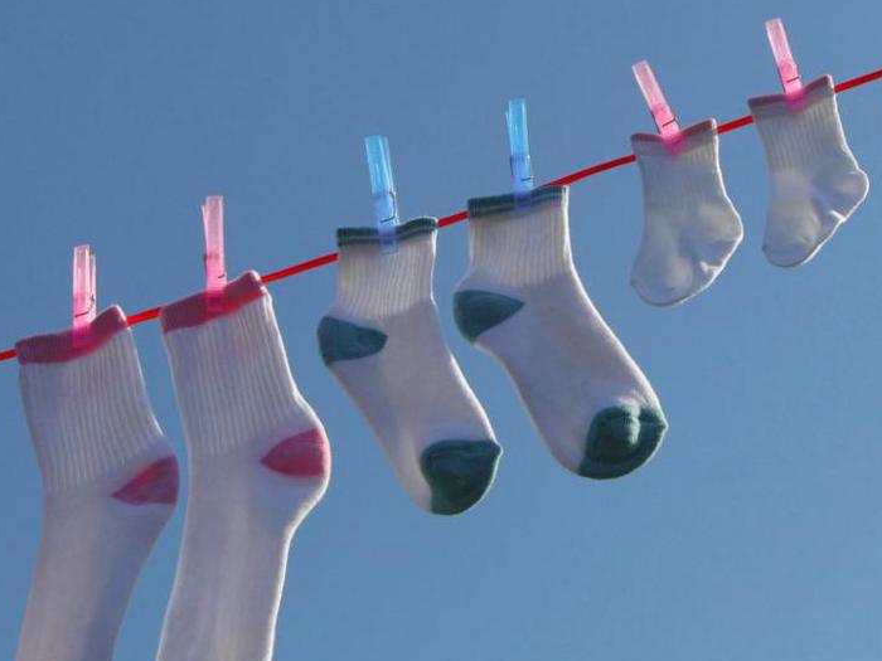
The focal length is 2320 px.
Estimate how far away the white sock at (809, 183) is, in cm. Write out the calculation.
Opposite edges: (804, 87), (817, 254)
Actual size ≈ 29.5 cm
Size in pixels = √((817 - 804)² + (254 - 87)²) = 168 px
Depth = focal length · actual size / size in pixels = 2320 · 29.5 / 168 = 407.4 cm
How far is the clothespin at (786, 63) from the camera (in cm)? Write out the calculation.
Opposite edges: (772, 18), (795, 99)
Actual size ≈ 14.7 cm
Size in pixels = √((795 - 772)² + (99 - 18)²) = 84 px
Depth = focal length · actual size / size in pixels = 2320 · 14.7 / 84 = 406.0 cm
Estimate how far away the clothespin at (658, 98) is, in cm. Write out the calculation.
Opposite edges: (635, 62), (674, 142)
Actual size ≈ 15.9 cm
Size in pixels = √((674 - 635)² + (142 - 62)²) = 89 px
Depth = focal length · actual size / size in pixels = 2320 · 15.9 / 89 = 414.5 cm
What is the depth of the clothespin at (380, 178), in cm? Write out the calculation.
Opposite edges: (374, 134), (387, 232)
Actual size ≈ 17.6 cm
Size in pixels = √((387 - 374)² + (232 - 134)²) = 99 px
Depth = focal length · actual size / size in pixels = 2320 · 17.6 / 99 = 412.4 cm
